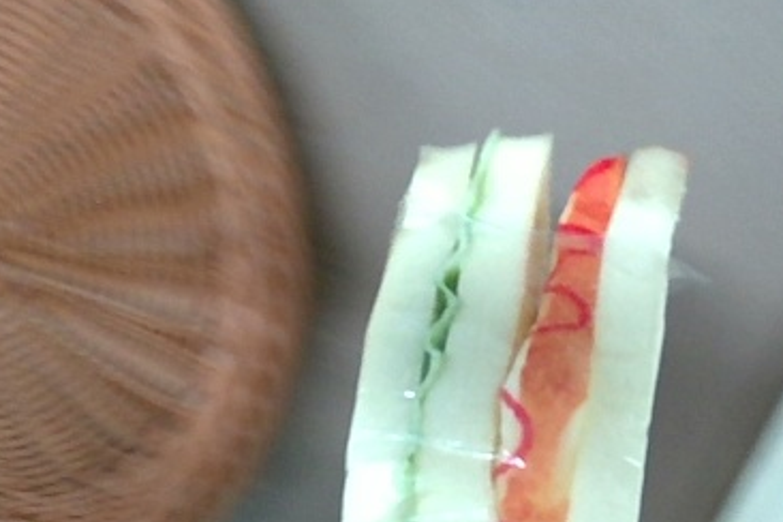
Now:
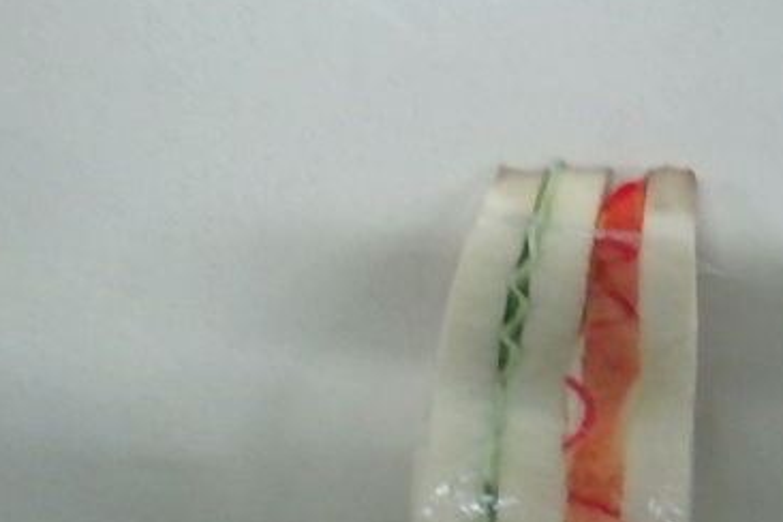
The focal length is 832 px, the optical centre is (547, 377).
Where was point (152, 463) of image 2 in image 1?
out of view
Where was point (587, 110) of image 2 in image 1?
out of view
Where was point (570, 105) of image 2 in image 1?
out of view
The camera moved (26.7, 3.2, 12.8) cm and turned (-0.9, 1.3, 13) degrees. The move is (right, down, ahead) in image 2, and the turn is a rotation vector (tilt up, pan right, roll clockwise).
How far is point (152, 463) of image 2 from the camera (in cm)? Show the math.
In image 1: out of view, so can't triangulate
Estimated depth ≈ 21.2 cm
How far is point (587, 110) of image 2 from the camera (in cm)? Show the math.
In image 1: out of view, so can't triangulate
Estimated depth ≈ 18.7 cm
